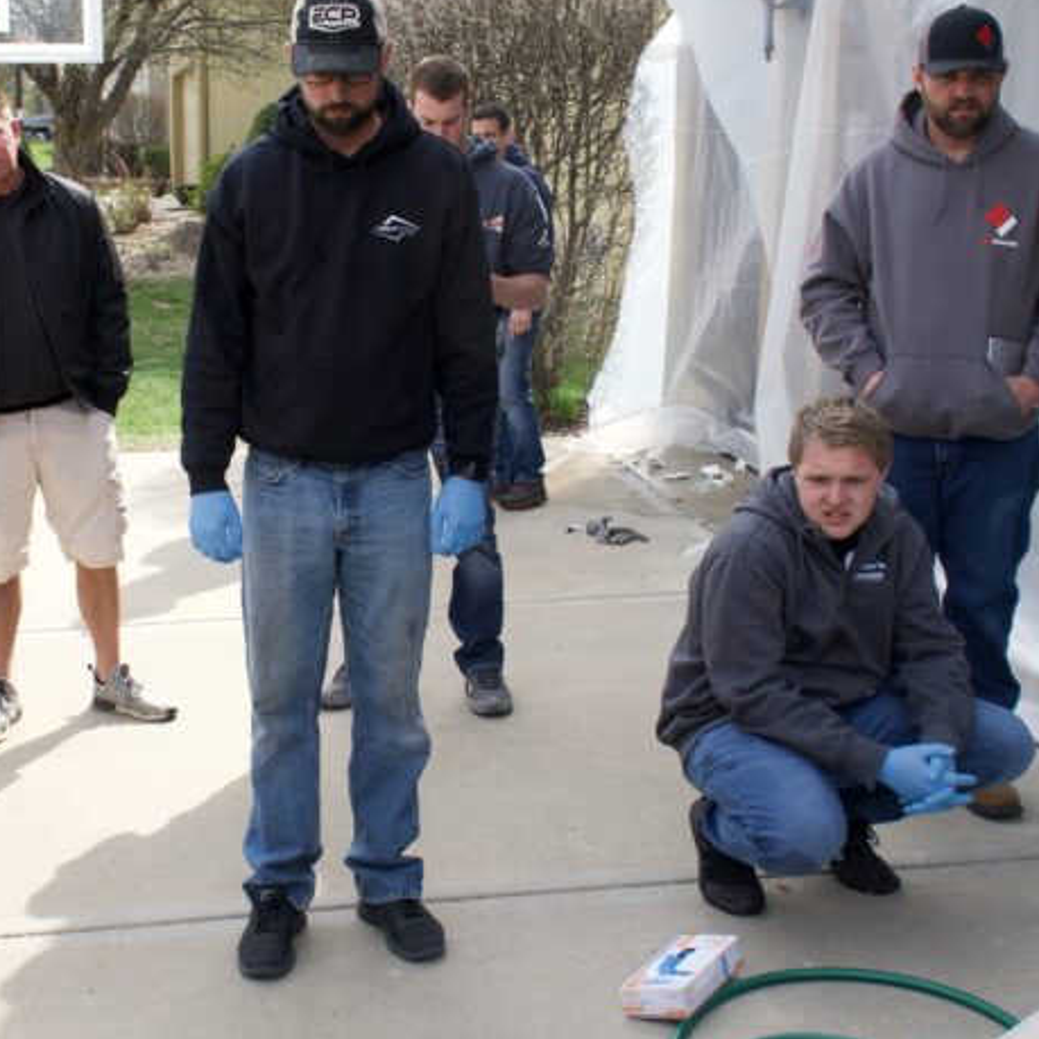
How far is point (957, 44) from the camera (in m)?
3.474
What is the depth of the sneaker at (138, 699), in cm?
504.8
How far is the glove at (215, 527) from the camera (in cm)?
330.9
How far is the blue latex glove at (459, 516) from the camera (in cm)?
331.9
